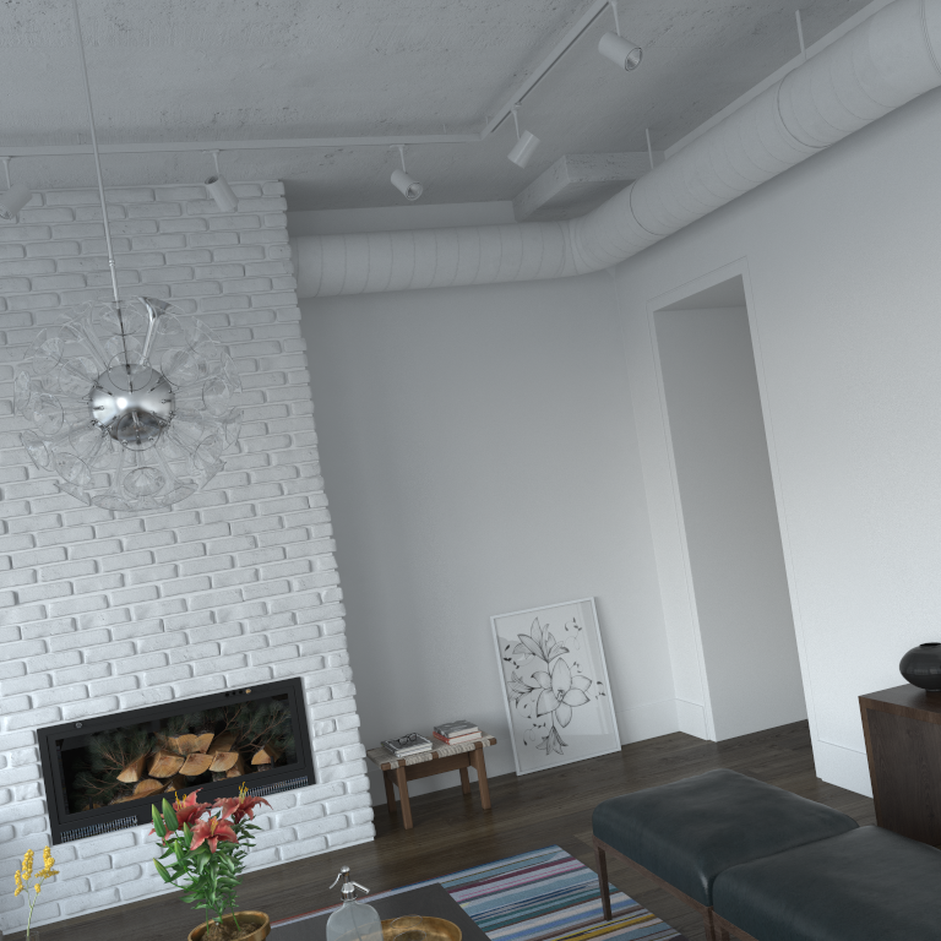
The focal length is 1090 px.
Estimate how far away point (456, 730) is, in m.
5.646
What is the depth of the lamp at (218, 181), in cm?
448.0
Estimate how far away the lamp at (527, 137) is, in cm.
449.2
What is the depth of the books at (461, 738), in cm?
565.1
